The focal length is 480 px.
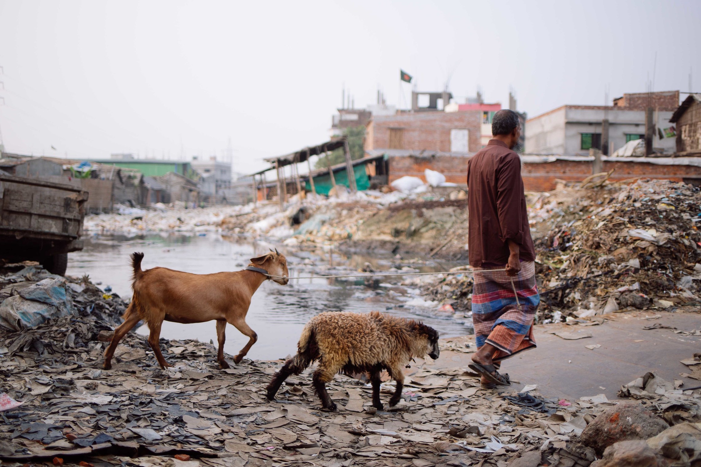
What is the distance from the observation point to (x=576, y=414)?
3.50m

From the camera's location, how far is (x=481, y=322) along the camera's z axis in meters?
4.37

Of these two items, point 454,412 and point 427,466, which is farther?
point 454,412

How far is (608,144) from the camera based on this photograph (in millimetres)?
34690

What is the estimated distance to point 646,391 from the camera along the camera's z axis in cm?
381

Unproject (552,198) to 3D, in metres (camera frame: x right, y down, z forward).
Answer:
(6.18, -1.08, 14.81)

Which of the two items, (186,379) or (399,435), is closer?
(399,435)

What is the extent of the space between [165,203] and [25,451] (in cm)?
5954

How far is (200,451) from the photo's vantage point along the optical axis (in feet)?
8.96

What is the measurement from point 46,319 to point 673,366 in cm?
621

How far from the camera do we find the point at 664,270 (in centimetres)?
716

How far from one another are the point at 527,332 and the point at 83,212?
7379 millimetres

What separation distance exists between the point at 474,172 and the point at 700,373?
2517 millimetres

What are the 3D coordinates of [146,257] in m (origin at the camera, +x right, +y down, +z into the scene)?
(-6.41, 0.76, 14.94)

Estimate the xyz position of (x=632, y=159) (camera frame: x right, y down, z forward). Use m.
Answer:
(14.04, -3.69, 24.21)

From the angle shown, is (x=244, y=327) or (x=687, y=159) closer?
(x=244, y=327)

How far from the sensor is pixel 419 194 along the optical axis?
2687 cm

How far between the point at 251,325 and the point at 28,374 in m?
3.59

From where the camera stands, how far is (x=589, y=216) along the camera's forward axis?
31.1 feet

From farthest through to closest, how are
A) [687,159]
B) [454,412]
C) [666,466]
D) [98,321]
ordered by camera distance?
[687,159] > [98,321] > [454,412] > [666,466]

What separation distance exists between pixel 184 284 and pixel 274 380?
133 cm

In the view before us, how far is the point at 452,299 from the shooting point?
8887mm

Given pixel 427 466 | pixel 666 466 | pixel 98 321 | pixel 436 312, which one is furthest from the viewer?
pixel 436 312
